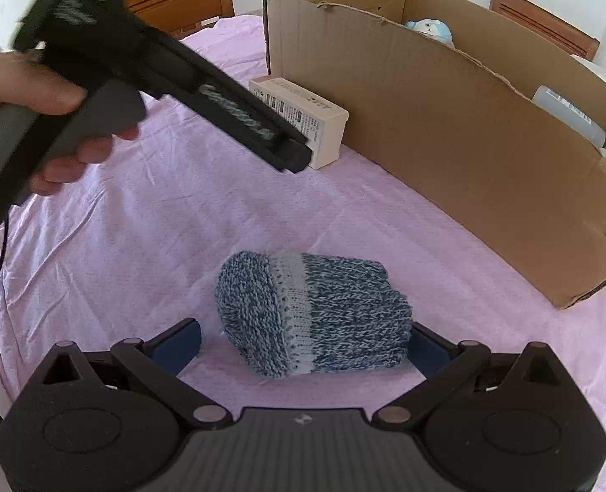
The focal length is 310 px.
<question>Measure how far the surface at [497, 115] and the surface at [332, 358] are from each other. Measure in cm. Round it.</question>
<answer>14 cm</answer>
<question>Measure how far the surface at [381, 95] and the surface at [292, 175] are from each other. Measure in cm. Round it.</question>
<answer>8 cm</answer>
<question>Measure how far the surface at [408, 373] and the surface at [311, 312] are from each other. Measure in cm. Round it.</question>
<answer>7 cm</answer>
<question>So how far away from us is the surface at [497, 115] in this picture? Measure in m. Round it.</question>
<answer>0.13 m</answer>
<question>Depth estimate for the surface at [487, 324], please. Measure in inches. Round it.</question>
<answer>6 in</answer>
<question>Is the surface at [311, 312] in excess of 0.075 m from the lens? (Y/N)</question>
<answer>Y</answer>
